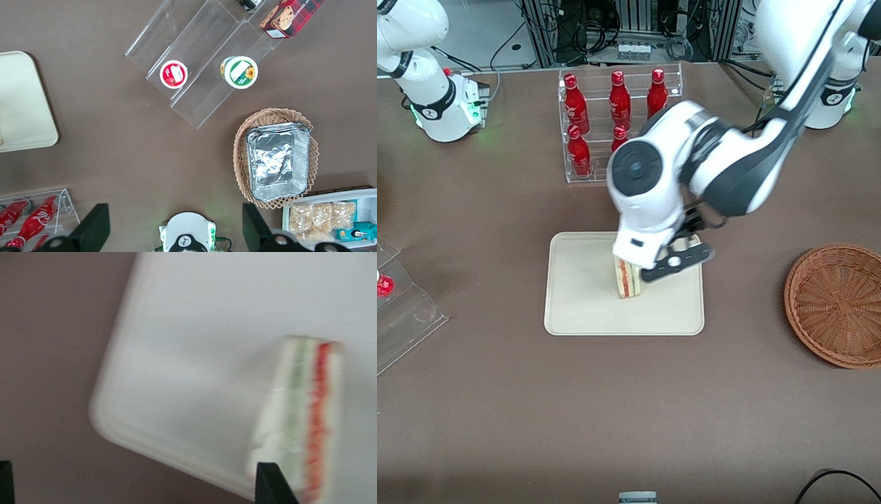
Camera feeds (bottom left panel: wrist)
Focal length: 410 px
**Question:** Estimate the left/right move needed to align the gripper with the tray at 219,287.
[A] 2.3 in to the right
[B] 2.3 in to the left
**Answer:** [A] 2.3 in to the right

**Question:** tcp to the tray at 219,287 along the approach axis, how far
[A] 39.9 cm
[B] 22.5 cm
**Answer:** [B] 22.5 cm

